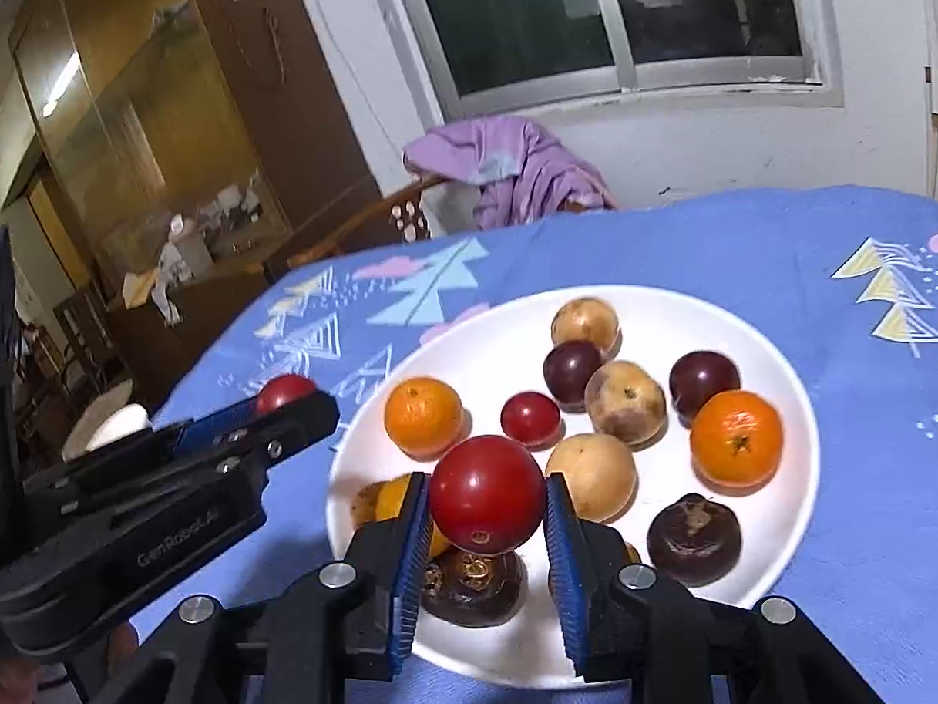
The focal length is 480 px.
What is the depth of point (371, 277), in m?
0.516
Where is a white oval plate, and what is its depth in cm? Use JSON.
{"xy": [488, 358], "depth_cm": 32.7}
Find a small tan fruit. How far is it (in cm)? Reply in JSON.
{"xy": [595, 466], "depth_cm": 20.8}
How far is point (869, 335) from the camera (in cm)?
24.4
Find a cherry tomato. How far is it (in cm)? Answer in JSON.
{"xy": [488, 490], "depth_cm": 10.5}
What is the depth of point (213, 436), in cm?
16.8
